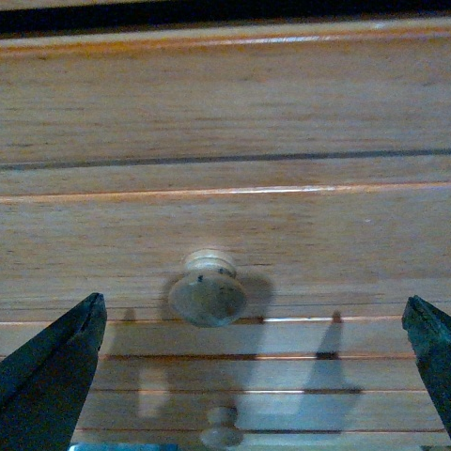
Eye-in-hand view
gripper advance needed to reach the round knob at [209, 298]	0.8 centimeters
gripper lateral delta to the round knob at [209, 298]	left by 1.2 centimeters
